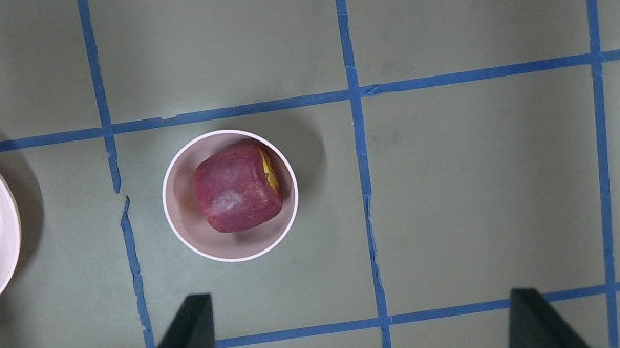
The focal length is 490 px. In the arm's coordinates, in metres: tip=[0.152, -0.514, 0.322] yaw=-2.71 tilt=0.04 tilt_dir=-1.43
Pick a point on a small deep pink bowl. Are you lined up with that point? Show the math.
Small deep pink bowl: at (226, 246)
Spot straight below the gripper: (333, 165)
Error right in the image: about -0.101 m
Error up in the image: about -0.067 m
Image right, in the arm's axes = (cos(yaw), sin(yaw)) = (cos(-2.71), sin(-2.71)) = (-0.908, -0.418)
Image up, in the arm's axes = (-sin(yaw), cos(yaw)) = (0.418, -0.908)
Move = error right * image right + error up * image up = -0.101 * (-0.908, -0.418) + (-0.067) * (0.418, -0.908) = (0.064, 0.103) m
Target = tip + move = (0.152, -0.514) + (0.064, 0.103) = (0.216, -0.411) m
Length of the move = sqrt(0.064^2 + 0.103^2) = 0.121 m
Lined up (within 0.02 m)? 0.121 >= 0.02, so no
